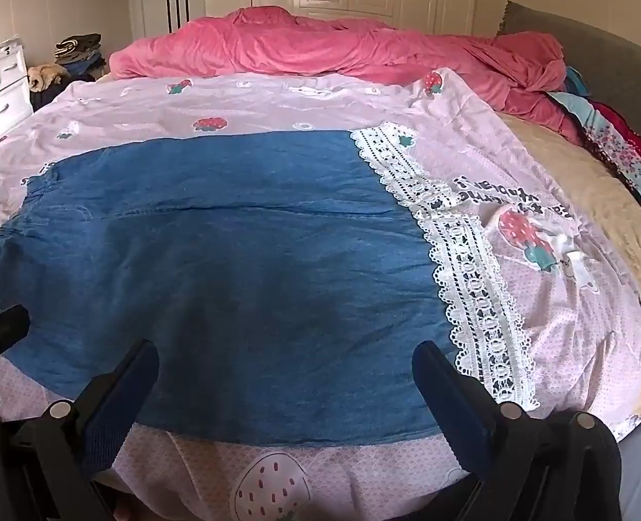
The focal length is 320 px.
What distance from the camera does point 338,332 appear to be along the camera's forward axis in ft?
0.664

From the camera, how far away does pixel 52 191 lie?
26.7 centimetres

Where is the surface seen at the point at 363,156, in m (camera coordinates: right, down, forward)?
(0.061, -0.141, 0.412)

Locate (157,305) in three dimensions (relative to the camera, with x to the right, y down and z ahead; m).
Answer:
(-0.116, 0.033, 0.201)

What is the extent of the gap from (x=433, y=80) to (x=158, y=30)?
3.372m

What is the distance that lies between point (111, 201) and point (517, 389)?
401 mm

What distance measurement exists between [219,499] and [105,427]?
134 mm

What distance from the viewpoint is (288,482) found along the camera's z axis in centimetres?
15.4

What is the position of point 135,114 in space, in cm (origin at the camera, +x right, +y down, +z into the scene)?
(-34.5, -28.0, 47.2)

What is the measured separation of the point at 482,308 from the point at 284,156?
0.935 ft

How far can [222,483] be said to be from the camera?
0.488ft

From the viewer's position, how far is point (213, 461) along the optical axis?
153 millimetres

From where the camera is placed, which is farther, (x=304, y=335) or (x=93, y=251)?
(x=93, y=251)

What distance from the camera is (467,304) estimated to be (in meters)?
0.226

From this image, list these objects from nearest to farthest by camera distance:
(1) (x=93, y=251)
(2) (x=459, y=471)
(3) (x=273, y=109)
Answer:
1. (2) (x=459, y=471)
2. (1) (x=93, y=251)
3. (3) (x=273, y=109)

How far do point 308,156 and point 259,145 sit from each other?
6.7cm

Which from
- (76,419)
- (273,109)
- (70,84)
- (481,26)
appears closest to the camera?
(76,419)

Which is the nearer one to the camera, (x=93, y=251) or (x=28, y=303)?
(x=28, y=303)

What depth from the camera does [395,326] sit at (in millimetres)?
209

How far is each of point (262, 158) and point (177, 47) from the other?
0.650 meters

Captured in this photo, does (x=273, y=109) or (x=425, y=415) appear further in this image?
(x=273, y=109)

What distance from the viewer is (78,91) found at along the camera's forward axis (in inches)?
23.33

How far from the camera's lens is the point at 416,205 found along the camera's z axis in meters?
0.330
